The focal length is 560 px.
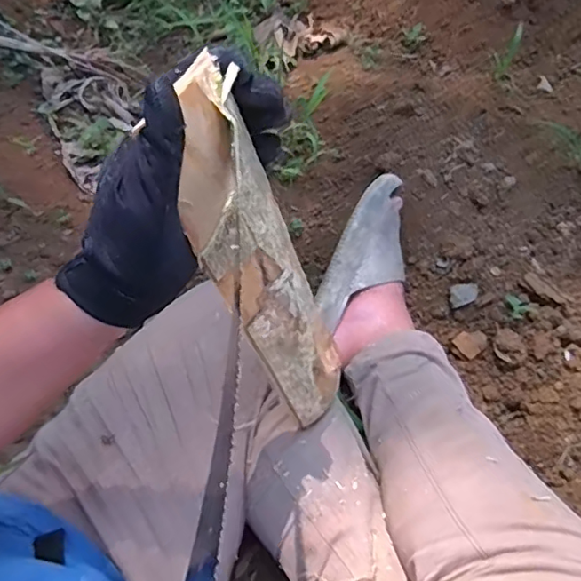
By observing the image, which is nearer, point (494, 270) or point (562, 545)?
point (562, 545)

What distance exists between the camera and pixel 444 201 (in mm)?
840

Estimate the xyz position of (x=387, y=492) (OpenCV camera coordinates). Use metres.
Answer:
(0.098, 0.203, 0.566)

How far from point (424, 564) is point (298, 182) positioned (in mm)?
670

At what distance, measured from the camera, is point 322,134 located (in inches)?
40.48

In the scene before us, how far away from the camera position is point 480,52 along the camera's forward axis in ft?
4.145

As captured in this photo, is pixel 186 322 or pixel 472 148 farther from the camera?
pixel 472 148

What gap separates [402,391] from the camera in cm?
63.1

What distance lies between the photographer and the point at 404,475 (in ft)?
1.796

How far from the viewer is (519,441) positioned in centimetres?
68.4

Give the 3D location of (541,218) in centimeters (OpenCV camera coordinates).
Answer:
(39.0, -11.2, 87.7)

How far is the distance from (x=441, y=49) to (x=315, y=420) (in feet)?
3.281

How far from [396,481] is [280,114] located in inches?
14.62

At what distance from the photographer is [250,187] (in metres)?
0.392

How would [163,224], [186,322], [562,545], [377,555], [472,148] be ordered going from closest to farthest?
[163,224] → [562,545] → [377,555] → [186,322] → [472,148]

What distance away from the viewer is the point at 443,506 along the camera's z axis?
0.503 m

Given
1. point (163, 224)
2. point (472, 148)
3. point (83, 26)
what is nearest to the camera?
point (163, 224)

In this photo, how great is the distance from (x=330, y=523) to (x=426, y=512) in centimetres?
10.1

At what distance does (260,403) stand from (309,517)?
12.3 centimetres

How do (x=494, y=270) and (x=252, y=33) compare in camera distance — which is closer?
(x=494, y=270)

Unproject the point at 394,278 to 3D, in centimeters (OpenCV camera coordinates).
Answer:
(13.8, -1.6, 74.6)

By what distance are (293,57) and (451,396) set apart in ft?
2.838

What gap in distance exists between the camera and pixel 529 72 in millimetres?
1294
